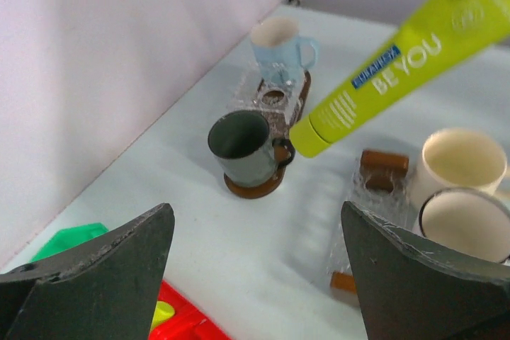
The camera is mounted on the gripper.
Q1. How far laterally do the gripper fingers have to travel to be aligned with the cream mug located at <463, 161>? Round it.
A1. right: 0.28m

Q2. What's the straight-line gap from fingertip to the dark mug located at <241, 145>? Round it.
A2. 0.35m

Q3. Determine if the end effector, advanced 0.08m along its pointing direction, would still be short of the cream mug located at <463, 161>. Return a boolean.
A3. true

Q4. How far ahead along the tool axis is the brown round stand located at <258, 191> from the TCP? Round it.
A4. 0.20m

